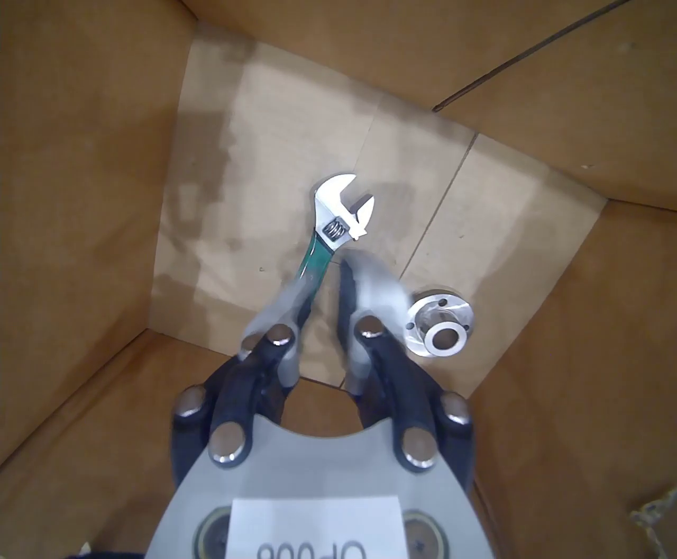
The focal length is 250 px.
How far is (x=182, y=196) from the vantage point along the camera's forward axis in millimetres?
173

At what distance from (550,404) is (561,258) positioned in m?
0.104

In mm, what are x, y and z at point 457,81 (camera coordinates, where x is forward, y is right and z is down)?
(105, 59, -84)

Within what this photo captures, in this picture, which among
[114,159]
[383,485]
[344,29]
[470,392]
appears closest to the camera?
[383,485]

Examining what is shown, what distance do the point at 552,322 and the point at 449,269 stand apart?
89mm

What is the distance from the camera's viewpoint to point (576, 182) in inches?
6.13

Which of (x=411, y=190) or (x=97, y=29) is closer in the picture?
(x=97, y=29)

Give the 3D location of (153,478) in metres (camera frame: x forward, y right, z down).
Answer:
(0.135, -0.095, 0.115)

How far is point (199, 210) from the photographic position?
17.6cm

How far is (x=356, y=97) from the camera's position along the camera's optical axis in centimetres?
14.6

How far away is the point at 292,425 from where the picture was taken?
187 mm

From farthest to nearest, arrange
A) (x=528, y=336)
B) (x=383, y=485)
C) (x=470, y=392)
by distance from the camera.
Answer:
(x=470, y=392) > (x=528, y=336) > (x=383, y=485)

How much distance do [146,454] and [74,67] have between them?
0.191 meters

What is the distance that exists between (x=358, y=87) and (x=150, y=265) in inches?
7.35

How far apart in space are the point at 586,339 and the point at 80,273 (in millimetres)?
301

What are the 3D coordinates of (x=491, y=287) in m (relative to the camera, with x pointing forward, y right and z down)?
(0.187, 0.127, 0.012)

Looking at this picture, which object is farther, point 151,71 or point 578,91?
point 151,71

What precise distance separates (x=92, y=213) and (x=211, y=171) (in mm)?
71

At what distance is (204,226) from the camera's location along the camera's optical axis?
180 millimetres

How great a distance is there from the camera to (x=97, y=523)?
11.0cm

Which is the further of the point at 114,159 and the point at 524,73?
the point at 114,159

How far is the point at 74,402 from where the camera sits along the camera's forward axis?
14.3 cm

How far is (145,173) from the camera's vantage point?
0.147 meters
